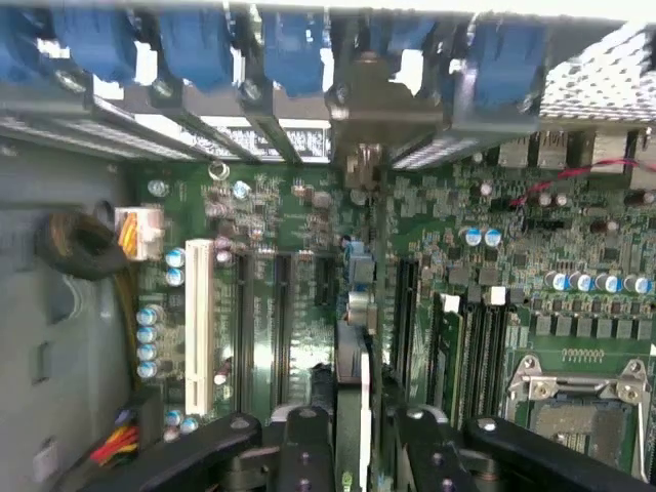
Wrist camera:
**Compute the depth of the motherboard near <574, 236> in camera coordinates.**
The motherboard near <574, 236> sits about 0.202 m away.

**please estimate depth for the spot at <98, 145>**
It's 0.148 m away.

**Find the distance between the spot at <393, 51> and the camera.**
It's 0.085 m away.

